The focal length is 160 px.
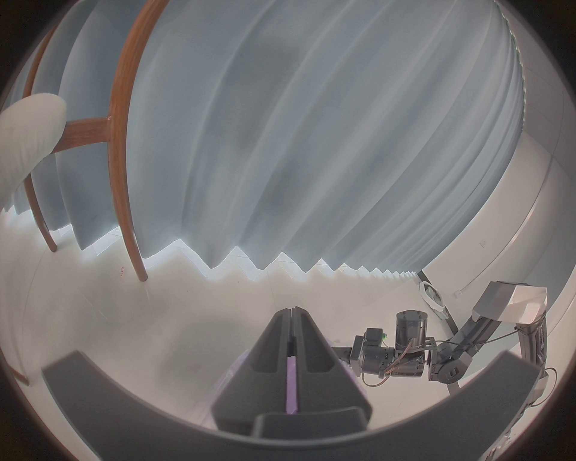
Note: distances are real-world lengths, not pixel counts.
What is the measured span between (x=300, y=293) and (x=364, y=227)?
392 millimetres

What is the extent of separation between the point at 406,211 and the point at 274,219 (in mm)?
649

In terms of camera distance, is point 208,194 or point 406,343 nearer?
point 406,343

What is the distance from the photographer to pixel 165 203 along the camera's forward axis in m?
0.317

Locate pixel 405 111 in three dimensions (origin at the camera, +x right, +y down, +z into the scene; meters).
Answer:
(0.343, -0.349, 0.312)

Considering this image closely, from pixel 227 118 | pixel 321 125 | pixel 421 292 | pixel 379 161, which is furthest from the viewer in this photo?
pixel 421 292

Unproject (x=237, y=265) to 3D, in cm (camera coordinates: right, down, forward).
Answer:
(-18.5, 12.6, 54.2)

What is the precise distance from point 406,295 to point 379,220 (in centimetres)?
104.6

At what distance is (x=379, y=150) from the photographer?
0.393 metres

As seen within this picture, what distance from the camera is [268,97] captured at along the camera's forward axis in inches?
8.05

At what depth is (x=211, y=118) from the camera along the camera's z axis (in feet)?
0.850

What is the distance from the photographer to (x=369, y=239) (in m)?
0.643

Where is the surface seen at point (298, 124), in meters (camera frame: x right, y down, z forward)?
(0.025, -0.252, 0.322)

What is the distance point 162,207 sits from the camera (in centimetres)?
31.5

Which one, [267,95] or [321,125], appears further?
[321,125]

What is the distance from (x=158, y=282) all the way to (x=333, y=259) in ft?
2.347

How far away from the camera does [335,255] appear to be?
2.427 ft

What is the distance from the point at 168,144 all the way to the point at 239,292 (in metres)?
0.447

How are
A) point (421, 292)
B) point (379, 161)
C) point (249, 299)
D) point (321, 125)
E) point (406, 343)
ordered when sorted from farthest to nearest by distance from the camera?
1. point (421, 292)
2. point (249, 299)
3. point (379, 161)
4. point (321, 125)
5. point (406, 343)

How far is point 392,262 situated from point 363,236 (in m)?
0.617

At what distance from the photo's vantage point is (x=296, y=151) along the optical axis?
1.156ft

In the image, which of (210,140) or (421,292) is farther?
(421,292)

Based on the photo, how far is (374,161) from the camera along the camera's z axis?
1.352 feet
